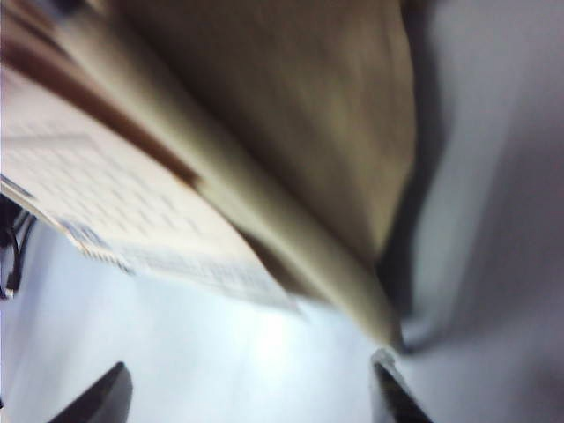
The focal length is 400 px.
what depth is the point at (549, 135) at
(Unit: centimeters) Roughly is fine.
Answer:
Approximately 11 cm.
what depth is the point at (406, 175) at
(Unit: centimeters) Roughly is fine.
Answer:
Approximately 13 cm.
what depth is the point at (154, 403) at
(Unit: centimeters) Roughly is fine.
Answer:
Approximately 22 cm.
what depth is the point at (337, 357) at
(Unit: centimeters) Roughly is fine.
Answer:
Approximately 15 cm.
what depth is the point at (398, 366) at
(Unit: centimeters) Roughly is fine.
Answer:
Approximately 13 cm.
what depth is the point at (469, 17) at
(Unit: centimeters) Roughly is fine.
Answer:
Approximately 14 cm.
